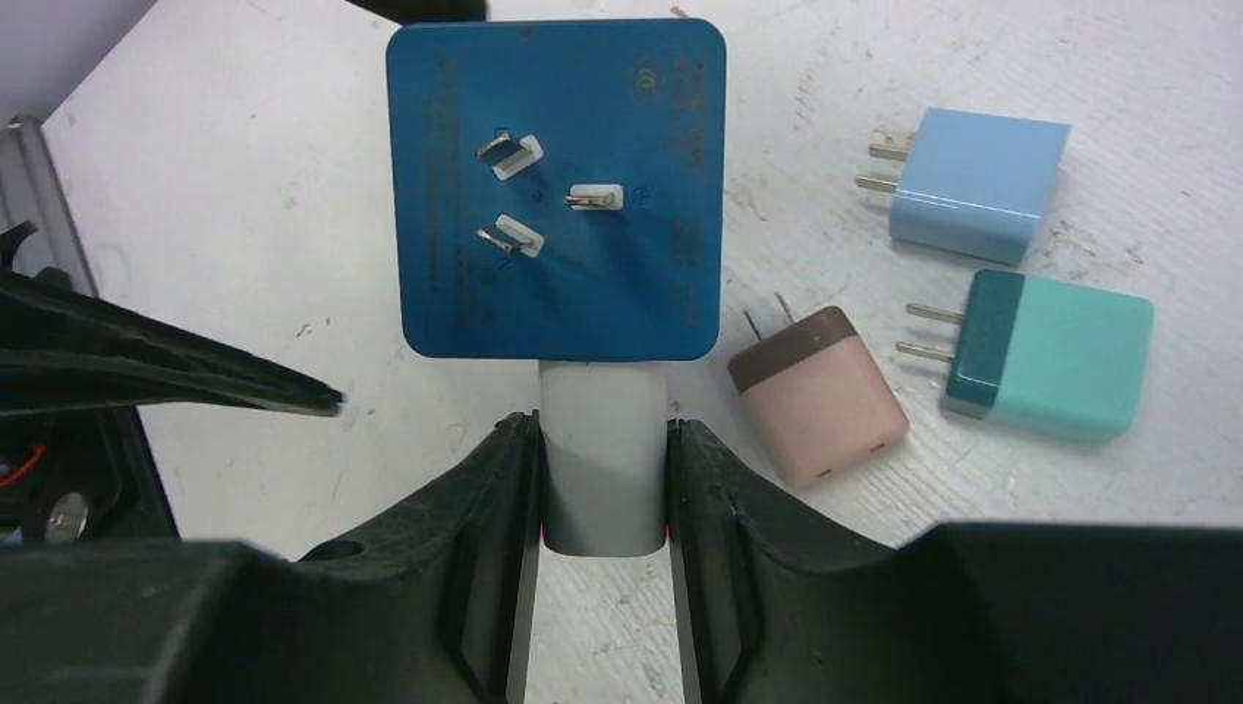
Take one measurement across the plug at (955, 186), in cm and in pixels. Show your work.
True span ≈ 4.3 cm
Endpoints: (942, 248), (972, 114)
Apparent span = √((972 - 942)² + (248 - 114)²) = 137 px
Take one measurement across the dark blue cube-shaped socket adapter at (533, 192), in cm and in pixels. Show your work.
True span ≈ 5.8 cm
Endpoints: (394, 195), (721, 189)
Apparent span = √((721 - 394)² + (195 - 189)²) = 327 px
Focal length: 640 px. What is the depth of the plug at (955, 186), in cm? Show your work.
Depth = focal length · true span / apparent span = 640 · 4.3 / 137 = 20.1 cm
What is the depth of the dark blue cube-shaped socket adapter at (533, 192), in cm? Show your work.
Depth = focal length · true span / apparent span = 640 · 5.8 / 327 = 11.4 cm
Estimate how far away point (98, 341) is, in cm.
9.4
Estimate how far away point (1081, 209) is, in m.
0.206
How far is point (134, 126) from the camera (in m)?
0.445
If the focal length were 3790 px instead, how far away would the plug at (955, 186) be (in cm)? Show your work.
Depth = focal length · true span / apparent span = 3790 · 4.3 / 137 = 119.0 cm
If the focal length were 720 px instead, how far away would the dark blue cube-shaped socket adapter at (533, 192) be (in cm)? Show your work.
Depth = focal length · true span / apparent span = 720 · 5.8 / 327 = 12.8 cm
